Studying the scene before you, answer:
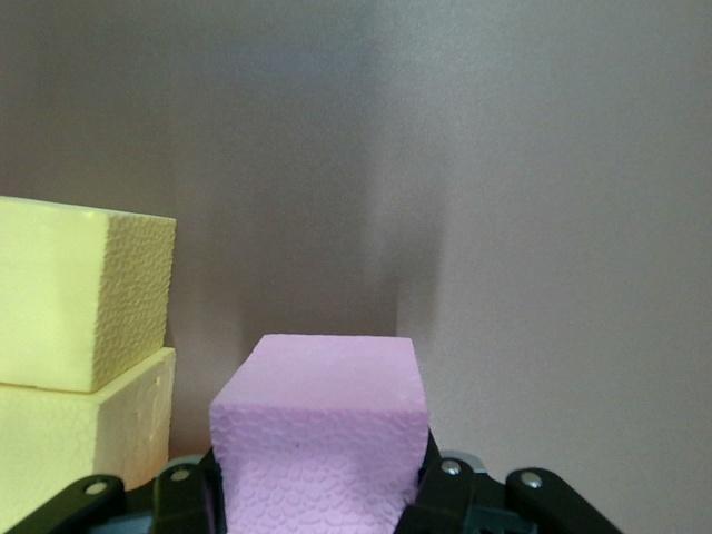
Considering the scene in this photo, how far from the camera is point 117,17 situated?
18.8 cm

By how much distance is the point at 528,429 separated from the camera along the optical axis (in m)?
0.206

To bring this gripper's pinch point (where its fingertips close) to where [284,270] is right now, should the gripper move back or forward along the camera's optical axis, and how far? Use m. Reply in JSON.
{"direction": "forward", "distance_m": 0.034}

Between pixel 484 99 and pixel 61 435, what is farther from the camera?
pixel 484 99

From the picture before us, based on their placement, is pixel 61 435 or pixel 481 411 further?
pixel 481 411

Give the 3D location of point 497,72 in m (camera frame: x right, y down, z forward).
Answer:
(0.063, -0.089, 0.195)

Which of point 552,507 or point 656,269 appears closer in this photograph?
point 552,507

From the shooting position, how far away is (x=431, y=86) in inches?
7.66

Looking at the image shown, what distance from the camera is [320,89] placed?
193 millimetres

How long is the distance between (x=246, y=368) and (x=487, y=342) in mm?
118

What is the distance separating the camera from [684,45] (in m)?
0.197

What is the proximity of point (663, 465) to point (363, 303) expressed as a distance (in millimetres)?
169

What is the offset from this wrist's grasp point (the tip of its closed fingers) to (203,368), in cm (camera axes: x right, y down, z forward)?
(-6.2, -1.3, 3.6)

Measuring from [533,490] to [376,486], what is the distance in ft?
0.132

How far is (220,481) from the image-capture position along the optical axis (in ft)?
0.389

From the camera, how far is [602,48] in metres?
0.196

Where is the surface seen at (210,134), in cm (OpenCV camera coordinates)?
(-6.7, -6.1, 19.3)

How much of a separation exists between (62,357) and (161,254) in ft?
0.196

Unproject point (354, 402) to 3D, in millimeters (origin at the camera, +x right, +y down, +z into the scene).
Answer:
(-1, 36, 116)

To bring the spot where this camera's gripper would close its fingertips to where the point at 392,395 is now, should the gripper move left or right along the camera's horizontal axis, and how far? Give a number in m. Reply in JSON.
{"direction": "right", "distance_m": 0.020}

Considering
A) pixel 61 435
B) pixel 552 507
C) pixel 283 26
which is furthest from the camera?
pixel 283 26

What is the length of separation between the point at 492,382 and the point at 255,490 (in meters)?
0.127

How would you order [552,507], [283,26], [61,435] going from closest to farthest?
[552,507], [61,435], [283,26]

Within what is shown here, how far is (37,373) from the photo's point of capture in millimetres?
134

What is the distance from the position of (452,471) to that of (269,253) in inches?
4.85

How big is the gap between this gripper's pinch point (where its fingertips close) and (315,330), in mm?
49

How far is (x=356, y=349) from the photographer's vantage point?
0.152 meters
